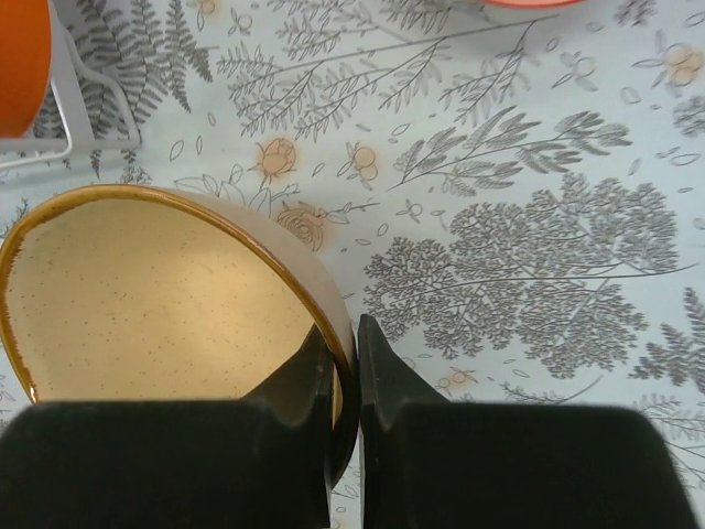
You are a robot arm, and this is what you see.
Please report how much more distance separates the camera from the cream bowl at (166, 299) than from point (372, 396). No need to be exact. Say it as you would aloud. seventy-seven millimetres
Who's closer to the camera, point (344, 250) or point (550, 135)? point (550, 135)
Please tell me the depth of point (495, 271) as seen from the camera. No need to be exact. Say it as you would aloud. two hundred twenty-two millimetres
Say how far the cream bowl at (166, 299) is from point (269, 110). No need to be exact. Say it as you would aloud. one hundred ten millimetres
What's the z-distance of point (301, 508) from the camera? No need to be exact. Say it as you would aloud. sixty millimetres
